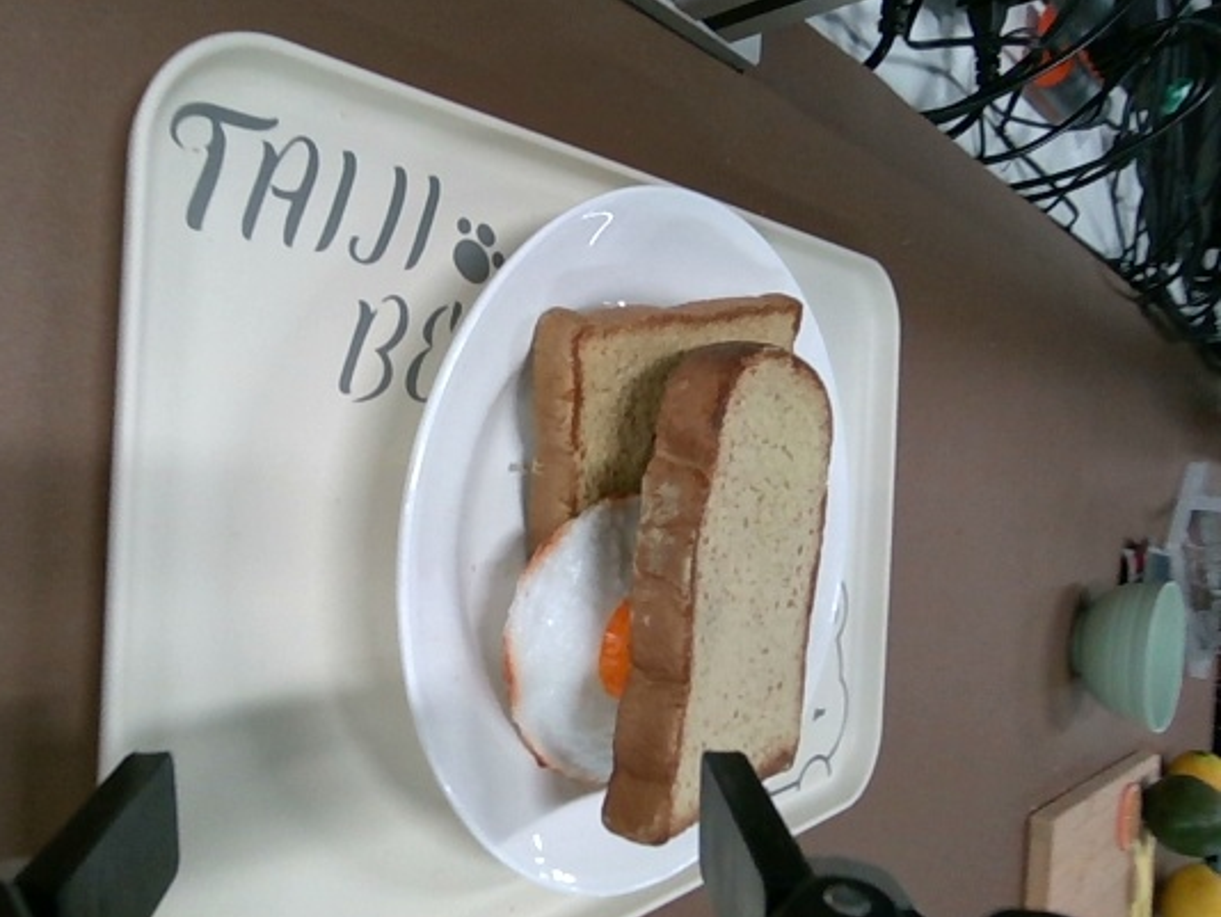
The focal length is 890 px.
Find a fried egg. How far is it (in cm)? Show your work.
Pixel: (563, 643)
Opposite edges: (559, 772), (574, 518)
Size in pixels = sqrt((574 - 559)**2 + (772 - 518)**2) = 254 px
Real size ~ 7.9 cm
Distance from the camera = focal length * real size / size in pixels = 890 * 7.9 / 254 = 27.7 cm
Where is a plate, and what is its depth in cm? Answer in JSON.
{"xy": [469, 540], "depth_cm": 26.6}
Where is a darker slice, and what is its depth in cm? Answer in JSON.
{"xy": [616, 385], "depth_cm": 26.1}
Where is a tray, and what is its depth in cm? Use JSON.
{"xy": [229, 472], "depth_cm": 21.9}
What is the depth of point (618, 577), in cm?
26.8
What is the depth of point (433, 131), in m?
0.26
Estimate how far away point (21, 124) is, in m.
0.19
